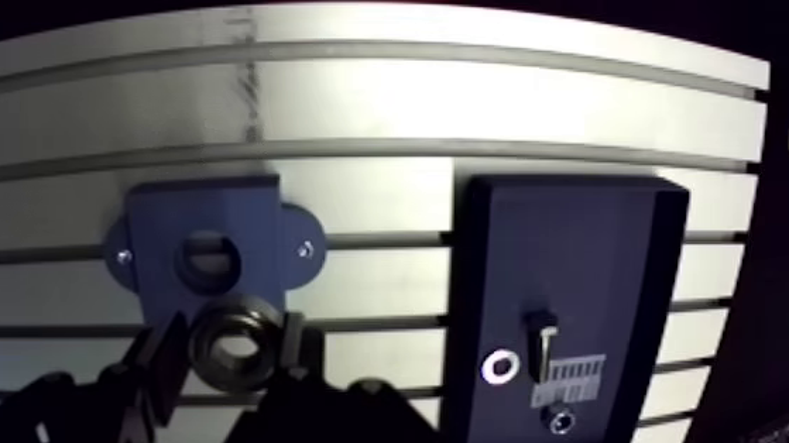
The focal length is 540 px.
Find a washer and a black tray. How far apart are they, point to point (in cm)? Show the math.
Washer: at (500, 368), depth ≈ 31.3 cm
Black tray: at (631, 240), depth ≈ 28.6 cm
Offset across the image ≈ 10.9 cm
Depth offset = 31.3 − 28.6 = 2.7 cm
Total distance = √(offset across the image² + depth offset²) = √(10.9² + 2.7²) = 11.2 cm
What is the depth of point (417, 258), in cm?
29.0
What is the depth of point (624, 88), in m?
0.255
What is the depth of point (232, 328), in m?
0.174
